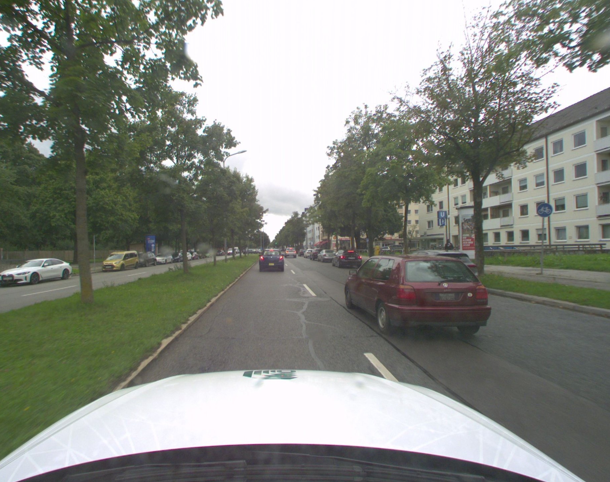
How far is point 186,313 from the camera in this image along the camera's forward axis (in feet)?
21.1

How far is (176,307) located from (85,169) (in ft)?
12.4

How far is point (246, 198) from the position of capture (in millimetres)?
34857

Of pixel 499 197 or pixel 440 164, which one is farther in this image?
pixel 499 197

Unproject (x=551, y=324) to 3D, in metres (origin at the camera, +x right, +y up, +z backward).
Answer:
(4.75, -1.63, -6.99)

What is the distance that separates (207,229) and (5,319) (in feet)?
55.0

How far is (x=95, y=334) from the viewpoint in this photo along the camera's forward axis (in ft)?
16.0

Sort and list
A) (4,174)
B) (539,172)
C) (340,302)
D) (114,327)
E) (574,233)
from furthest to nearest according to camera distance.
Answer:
(539,172), (574,233), (4,174), (340,302), (114,327)

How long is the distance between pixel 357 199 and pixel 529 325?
1859 centimetres

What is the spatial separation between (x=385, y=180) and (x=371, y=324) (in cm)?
1587

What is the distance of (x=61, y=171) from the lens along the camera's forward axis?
23.0ft

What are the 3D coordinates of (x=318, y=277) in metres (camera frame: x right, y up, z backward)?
(0.57, -1.86, -16.83)

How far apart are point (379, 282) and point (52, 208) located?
38435mm

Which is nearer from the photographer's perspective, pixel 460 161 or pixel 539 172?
pixel 460 161

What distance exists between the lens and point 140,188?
13.9 meters

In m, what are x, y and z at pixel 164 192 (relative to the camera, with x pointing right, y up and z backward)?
(-6.03, 2.02, -13.09)

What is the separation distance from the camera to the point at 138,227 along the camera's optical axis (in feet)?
150

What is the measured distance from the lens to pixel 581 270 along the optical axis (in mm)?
15696

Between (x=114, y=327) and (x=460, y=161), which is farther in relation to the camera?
(x=460, y=161)

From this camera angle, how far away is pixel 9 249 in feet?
127

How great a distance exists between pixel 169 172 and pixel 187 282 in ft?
13.8

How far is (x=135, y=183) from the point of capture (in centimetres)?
1295

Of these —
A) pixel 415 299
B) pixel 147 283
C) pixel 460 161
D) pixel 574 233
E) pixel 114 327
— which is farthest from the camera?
pixel 574 233
